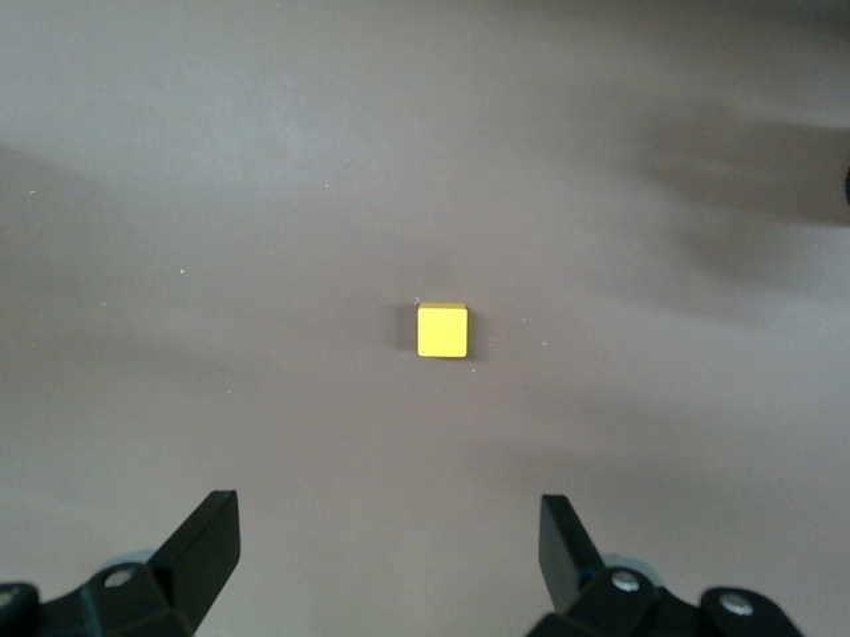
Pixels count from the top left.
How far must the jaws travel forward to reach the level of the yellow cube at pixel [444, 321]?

Estimated 36.0 centimetres.

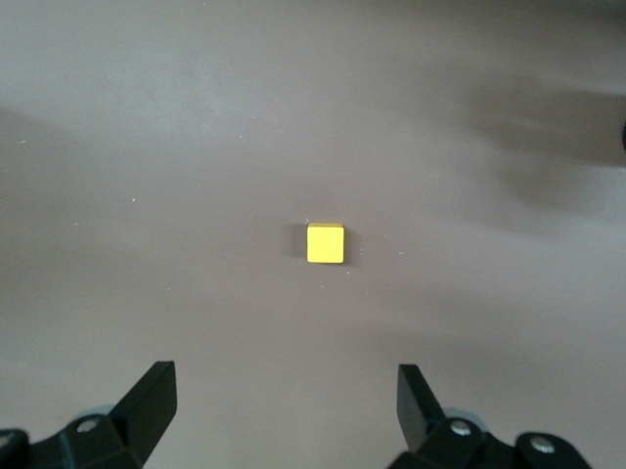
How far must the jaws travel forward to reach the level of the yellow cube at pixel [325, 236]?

Estimated 36.0 centimetres.

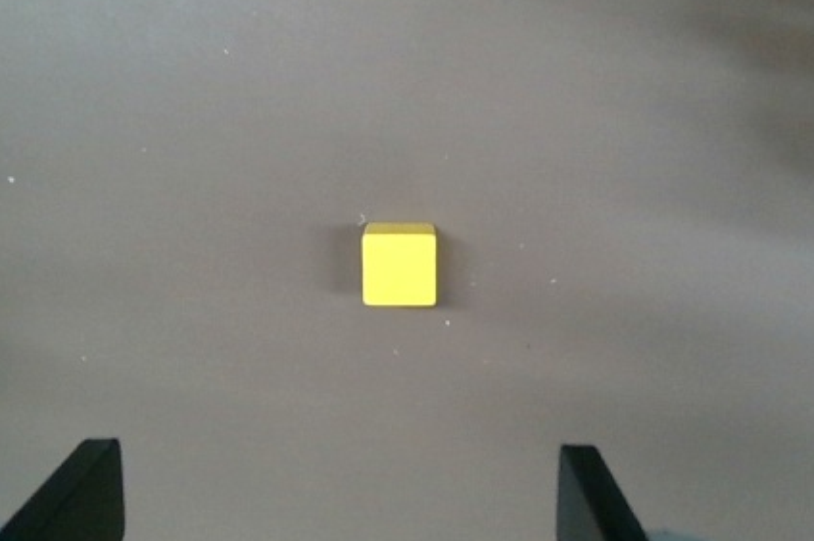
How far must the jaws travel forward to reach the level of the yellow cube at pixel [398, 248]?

Estimated 33.7 centimetres.

